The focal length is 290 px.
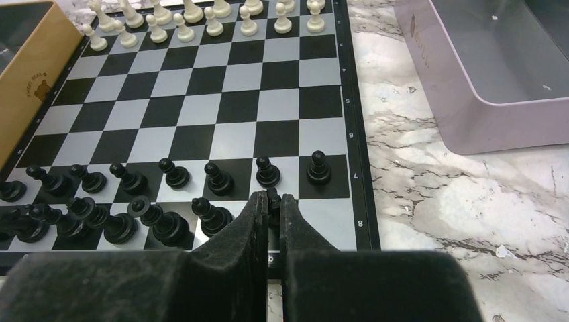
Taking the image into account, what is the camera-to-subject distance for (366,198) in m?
0.175

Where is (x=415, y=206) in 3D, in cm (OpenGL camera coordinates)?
(8.3, -2.8, -18.7)

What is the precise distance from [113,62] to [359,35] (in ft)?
0.781

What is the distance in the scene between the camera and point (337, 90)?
0.736 ft

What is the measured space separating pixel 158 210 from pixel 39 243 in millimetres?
97

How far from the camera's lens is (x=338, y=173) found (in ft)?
0.615

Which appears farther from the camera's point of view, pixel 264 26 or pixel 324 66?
pixel 264 26

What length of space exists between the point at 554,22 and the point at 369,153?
19.7 cm

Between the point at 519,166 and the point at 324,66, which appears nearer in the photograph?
the point at 519,166

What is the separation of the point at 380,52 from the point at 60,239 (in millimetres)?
286

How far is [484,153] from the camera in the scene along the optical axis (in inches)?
7.86

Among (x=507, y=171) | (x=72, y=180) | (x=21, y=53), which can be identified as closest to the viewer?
(x=507, y=171)

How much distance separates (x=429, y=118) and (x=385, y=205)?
82 millimetres

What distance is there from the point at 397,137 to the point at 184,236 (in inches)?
6.40

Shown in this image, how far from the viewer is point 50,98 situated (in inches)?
10.32

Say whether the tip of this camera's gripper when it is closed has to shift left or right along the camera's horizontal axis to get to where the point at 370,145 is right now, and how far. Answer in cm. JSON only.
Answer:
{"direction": "right", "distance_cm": 6.7}

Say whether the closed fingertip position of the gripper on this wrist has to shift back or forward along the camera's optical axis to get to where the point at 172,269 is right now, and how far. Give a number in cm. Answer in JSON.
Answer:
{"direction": "back", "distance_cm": 11.5}

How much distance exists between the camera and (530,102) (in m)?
0.157

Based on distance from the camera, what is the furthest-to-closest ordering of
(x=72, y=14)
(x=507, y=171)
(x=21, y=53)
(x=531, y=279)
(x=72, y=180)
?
(x=72, y=14) → (x=21, y=53) → (x=72, y=180) → (x=507, y=171) → (x=531, y=279)

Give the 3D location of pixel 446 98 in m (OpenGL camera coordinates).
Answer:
(0.109, 0.044, -0.197)

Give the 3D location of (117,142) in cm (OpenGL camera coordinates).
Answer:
(-13.0, 1.6, -22.3)

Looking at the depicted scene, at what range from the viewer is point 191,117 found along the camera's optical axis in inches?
8.96

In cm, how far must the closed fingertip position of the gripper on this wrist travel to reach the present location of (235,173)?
5.7

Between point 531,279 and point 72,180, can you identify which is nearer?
point 531,279

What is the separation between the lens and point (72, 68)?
0.281 metres

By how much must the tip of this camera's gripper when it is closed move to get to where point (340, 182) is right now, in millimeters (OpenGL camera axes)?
(40, 7, -35)

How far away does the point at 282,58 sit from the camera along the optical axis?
250mm
